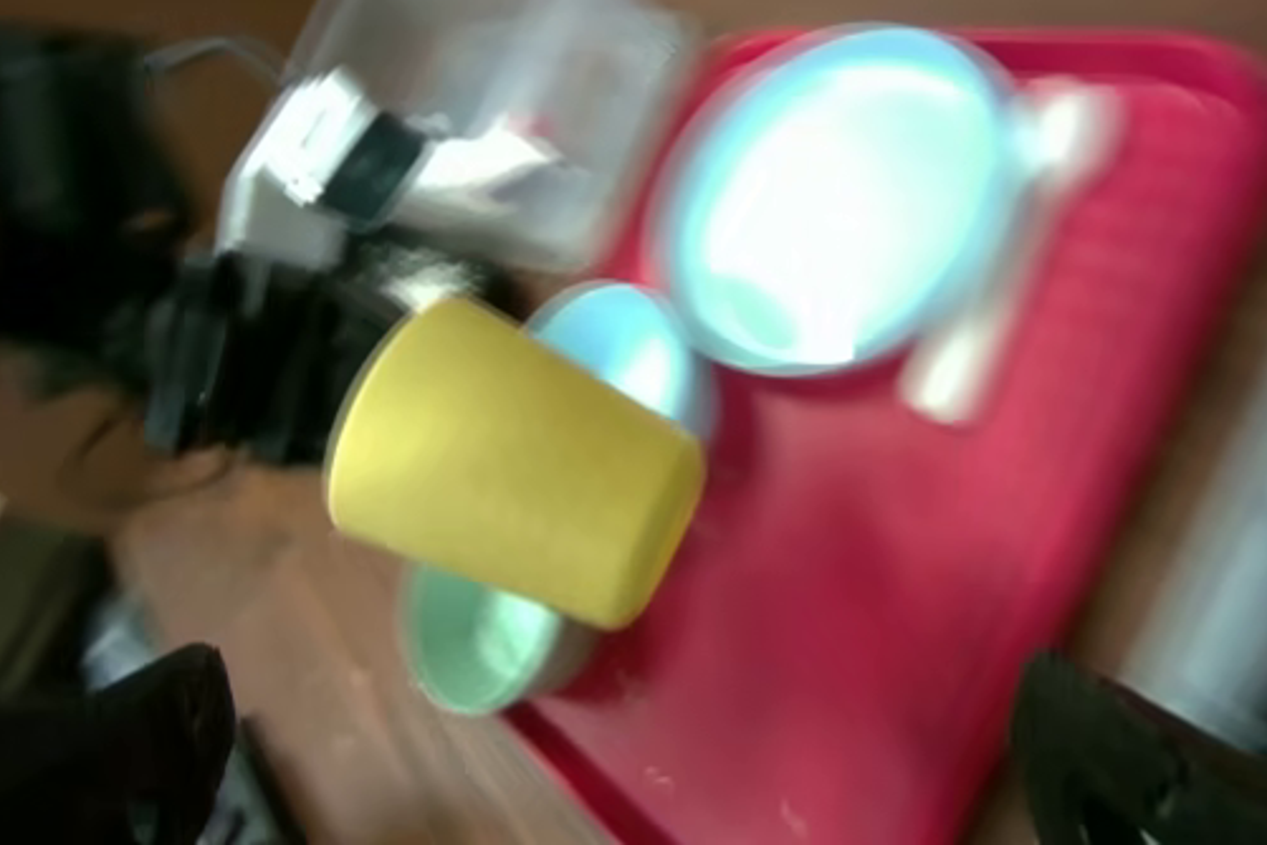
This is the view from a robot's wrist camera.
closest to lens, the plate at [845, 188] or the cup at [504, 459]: cup
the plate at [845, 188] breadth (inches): 7.4
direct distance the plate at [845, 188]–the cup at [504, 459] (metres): 0.273
